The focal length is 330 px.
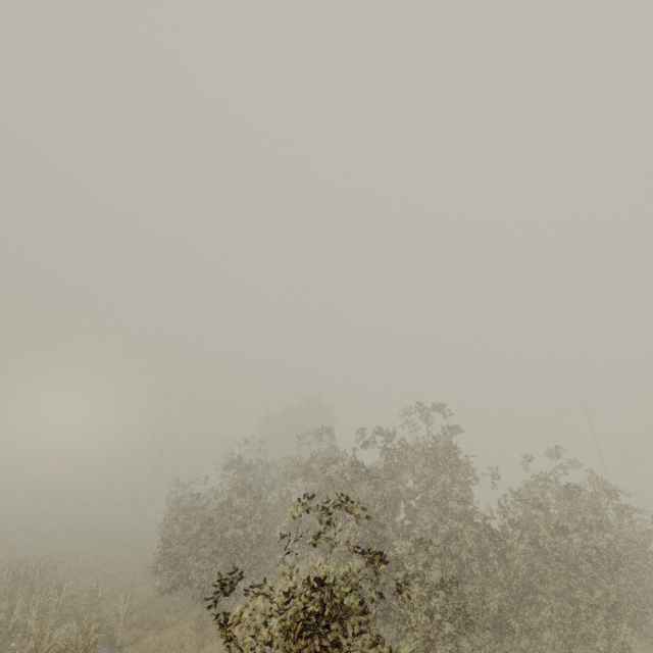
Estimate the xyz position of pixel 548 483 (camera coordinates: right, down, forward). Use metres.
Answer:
(7.58, 5.35, 11.16)

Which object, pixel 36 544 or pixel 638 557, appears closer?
pixel 638 557

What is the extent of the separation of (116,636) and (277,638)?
13.0 m

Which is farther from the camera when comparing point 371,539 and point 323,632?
point 371,539

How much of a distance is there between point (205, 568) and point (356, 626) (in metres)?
13.1

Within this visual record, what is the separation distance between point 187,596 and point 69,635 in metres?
7.65

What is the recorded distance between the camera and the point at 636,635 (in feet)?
35.1

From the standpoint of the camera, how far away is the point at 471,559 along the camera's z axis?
32.8 ft

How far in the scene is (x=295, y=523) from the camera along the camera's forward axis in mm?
14148

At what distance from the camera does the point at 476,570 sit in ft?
30.0

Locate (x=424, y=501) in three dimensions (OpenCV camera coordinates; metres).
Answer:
(3.72, 6.61, 12.33)

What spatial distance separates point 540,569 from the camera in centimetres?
989

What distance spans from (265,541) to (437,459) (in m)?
10.1

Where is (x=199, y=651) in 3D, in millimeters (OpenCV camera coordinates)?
(-3912, 10008, 10055)

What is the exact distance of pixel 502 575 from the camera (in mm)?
9055

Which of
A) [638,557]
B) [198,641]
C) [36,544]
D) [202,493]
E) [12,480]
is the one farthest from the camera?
[12,480]

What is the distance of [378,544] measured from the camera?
9.96 meters

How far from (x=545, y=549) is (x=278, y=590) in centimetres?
999

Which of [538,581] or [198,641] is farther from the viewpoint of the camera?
[198,641]

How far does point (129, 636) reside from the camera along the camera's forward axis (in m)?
10.7

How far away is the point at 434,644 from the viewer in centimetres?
732

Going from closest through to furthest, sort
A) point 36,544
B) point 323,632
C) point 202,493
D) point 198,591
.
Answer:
point 323,632 → point 198,591 → point 202,493 → point 36,544
